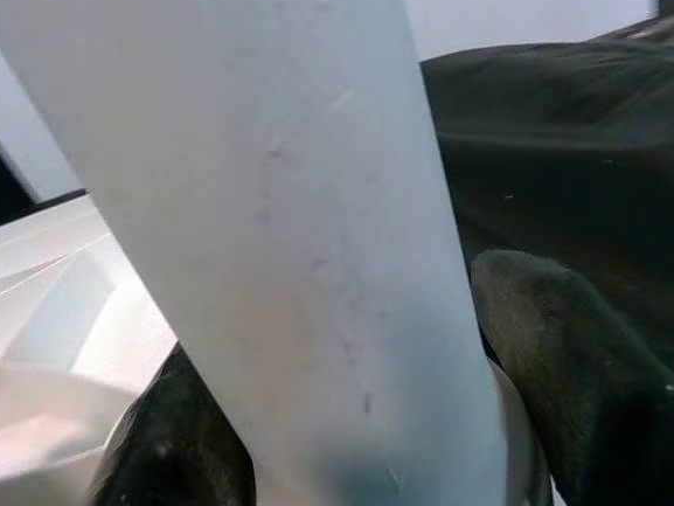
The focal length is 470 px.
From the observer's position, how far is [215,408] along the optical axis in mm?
61

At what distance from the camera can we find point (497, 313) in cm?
7.9

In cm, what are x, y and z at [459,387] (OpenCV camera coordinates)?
(1.5, 1.7, 5.9)

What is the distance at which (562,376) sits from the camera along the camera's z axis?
0.063 meters

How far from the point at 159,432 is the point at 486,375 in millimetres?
43

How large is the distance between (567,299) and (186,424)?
0.176 ft

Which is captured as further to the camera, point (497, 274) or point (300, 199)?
point (497, 274)

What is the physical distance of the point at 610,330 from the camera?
0.062 meters

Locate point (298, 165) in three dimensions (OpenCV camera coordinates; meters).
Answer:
(-0.004, -0.010, 0.052)

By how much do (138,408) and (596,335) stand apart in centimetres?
5.9

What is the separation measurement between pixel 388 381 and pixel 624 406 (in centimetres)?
2.8

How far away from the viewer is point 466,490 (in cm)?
6.2

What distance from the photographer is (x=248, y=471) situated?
0.208 ft

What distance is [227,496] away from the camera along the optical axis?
0.197 feet

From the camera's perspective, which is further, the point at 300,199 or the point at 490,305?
the point at 490,305

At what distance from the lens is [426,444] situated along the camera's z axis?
0.190 feet

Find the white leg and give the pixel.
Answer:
(283,222)
